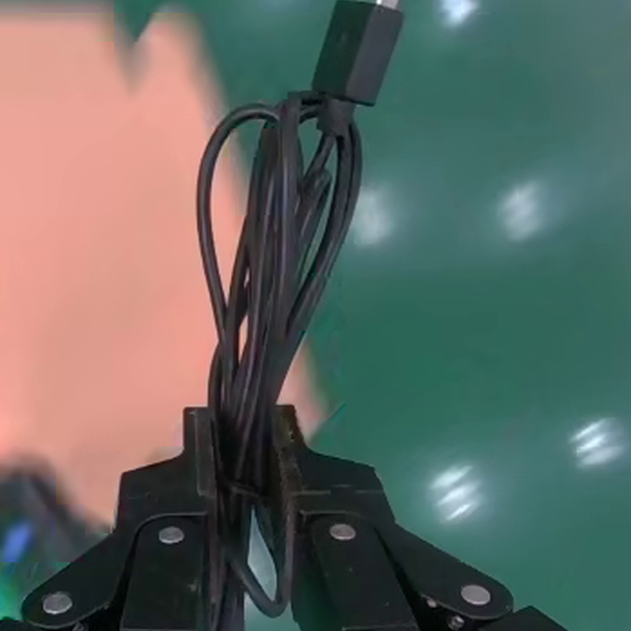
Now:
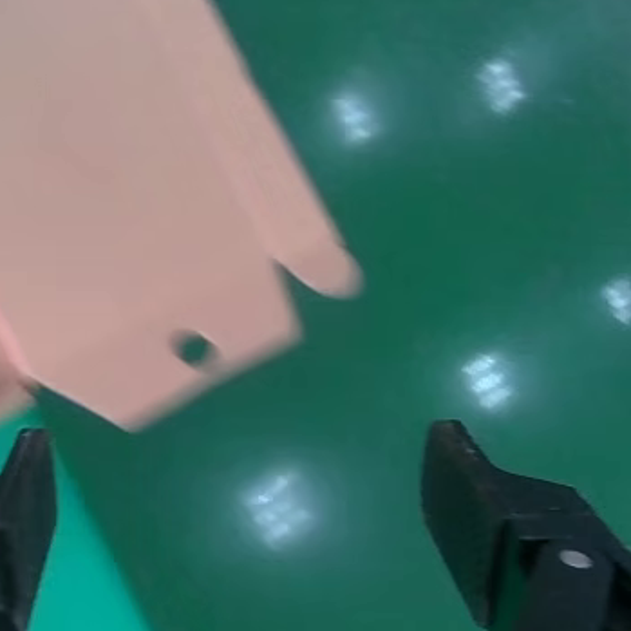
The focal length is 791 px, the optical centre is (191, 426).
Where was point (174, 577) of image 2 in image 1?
out of view
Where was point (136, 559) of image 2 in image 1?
out of view
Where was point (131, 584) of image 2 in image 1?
out of view
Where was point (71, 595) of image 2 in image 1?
out of view
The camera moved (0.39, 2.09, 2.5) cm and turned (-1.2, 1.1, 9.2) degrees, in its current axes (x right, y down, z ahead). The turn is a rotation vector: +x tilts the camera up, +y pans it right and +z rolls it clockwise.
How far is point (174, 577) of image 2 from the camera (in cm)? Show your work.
Same point in image 1: out of view, so can't triangulate
Estimated depth ≈ 46.3 cm
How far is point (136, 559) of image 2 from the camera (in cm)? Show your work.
Same point in image 1: out of view, so can't triangulate
Estimated depth ≈ 45.4 cm
